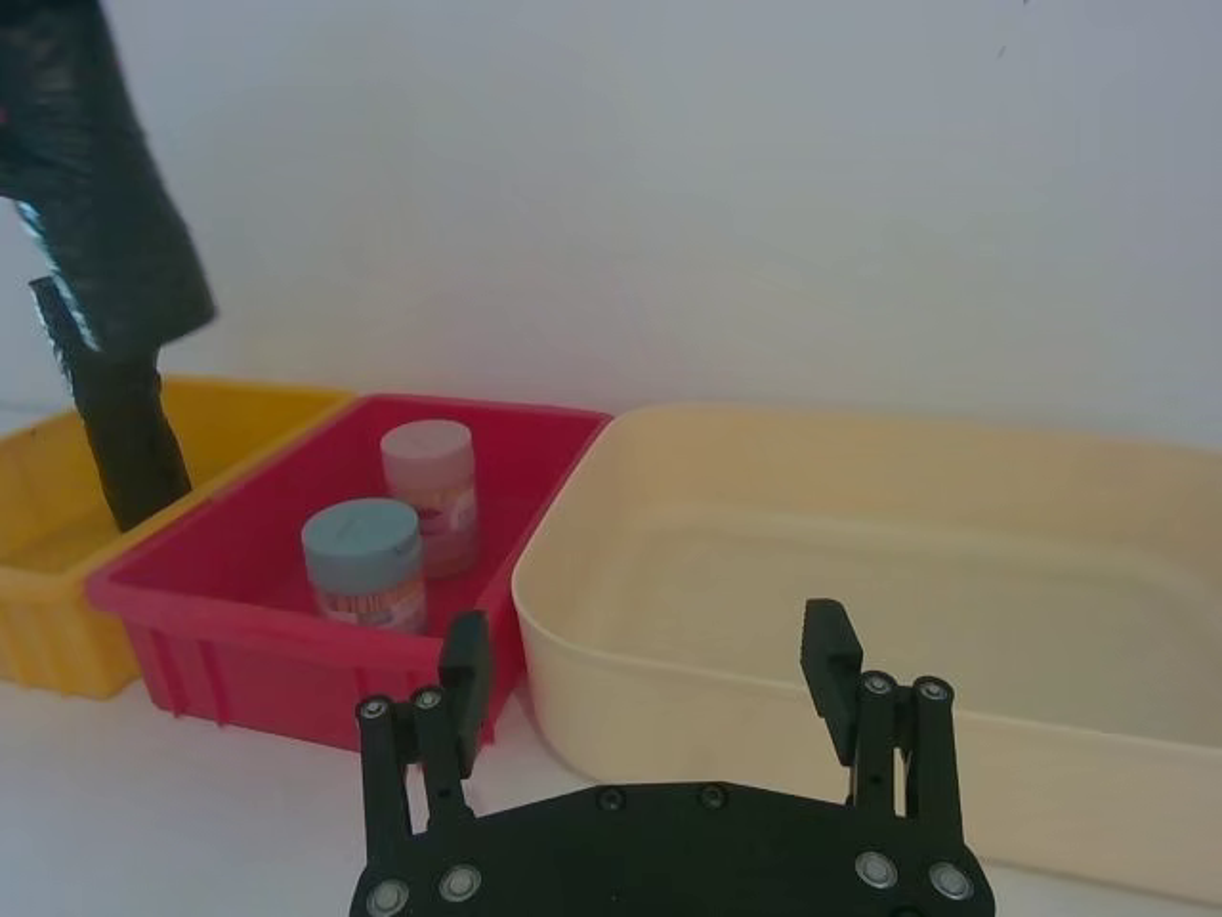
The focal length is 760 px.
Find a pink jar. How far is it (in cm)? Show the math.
Position in the image: (426, 453)
Endpoints: (422, 420), (445, 575)
Apparent span = √((445 − 422)² + (575 − 420)²) = 157 px
Physical span ≈ 8.9 cm
Depth = focal length × physical span ÷ apparent span = 760 × 8.9 ÷ 157 = 43.1 cm
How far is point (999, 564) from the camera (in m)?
0.448
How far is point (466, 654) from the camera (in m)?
0.154
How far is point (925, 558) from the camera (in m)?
0.455
